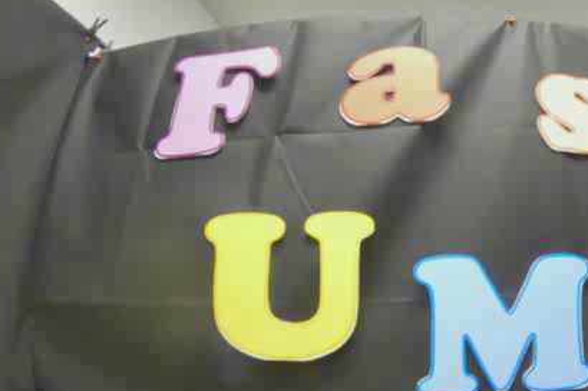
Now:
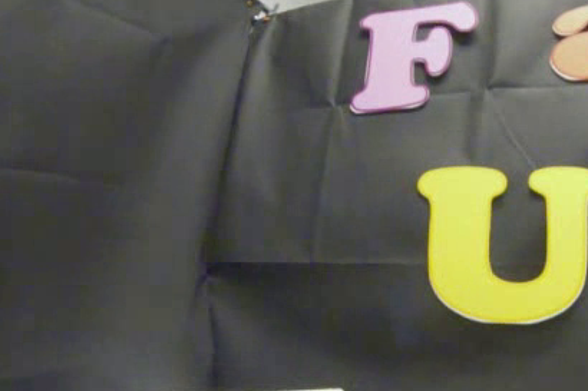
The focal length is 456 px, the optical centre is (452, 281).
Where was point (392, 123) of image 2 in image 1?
[189, 169]
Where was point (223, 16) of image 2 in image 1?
[59, 54]
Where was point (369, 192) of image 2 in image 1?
[165, 236]
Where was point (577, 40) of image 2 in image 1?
[368, 85]
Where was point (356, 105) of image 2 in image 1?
[159, 150]
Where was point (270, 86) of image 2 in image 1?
[89, 129]
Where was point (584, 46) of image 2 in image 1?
[374, 91]
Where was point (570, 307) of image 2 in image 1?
[343, 344]
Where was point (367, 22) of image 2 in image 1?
[182, 66]
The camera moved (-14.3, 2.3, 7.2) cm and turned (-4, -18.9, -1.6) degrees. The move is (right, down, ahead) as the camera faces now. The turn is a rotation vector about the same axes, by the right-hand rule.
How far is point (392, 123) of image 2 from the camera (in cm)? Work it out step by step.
Match in image 1: (189, 169)
Lens distortion: too large to triangulate
Depth ~ 94.5 cm
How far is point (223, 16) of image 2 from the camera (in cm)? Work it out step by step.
Match in image 1: (59, 54)
Lens distortion: too large to triangulate
Depth ~ 93.6 cm
